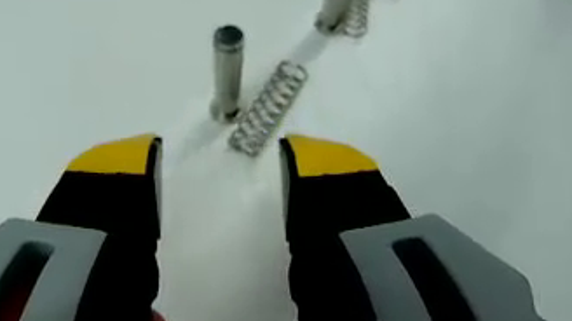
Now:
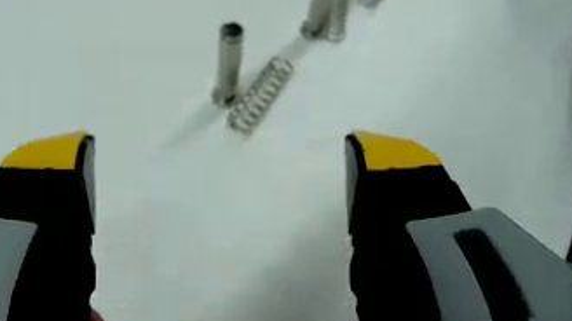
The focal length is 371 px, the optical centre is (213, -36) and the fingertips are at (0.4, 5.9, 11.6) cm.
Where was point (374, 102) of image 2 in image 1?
[397, 104]
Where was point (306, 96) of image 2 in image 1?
[322, 104]
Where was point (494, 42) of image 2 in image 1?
[527, 32]
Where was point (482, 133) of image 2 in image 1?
[519, 128]
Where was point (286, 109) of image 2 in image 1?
[300, 121]
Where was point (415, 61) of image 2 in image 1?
[447, 57]
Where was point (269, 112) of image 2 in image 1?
[280, 127]
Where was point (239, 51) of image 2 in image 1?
[240, 60]
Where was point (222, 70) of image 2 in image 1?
[220, 82]
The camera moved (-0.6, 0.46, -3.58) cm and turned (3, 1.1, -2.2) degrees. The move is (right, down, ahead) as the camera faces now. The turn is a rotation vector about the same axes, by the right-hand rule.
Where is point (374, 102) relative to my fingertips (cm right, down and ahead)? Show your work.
Same point in image 1: (397, 104)
Lens distortion: too large to triangulate
Depth ≈ 20.0 cm
Right of the camera ≈ 9.8 cm
Down from the camera ≈ 8.4 cm
Offset = (right, down, depth) - fingertips = (9.8, 8.4, 20.0) - (0.4, 5.9, 11.6) = (9.4, 2.5, 8.4) cm
Would closing now pinch that exact spot? no
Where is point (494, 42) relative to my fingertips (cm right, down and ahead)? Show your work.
Same point in image 1: (527, 32)
Lens distortion: too large to triangulate
Depth ≈ 23.2 cm
Right of the camera ≈ 22.7 cm
Down from the camera ≈ 6.3 cm
Offset = (right, down, depth) - fingertips = (22.7, 6.3, 23.2) - (0.4, 5.9, 11.6) = (22.3, 0.4, 11.6) cm
Would closing now pinch that exact spot? no
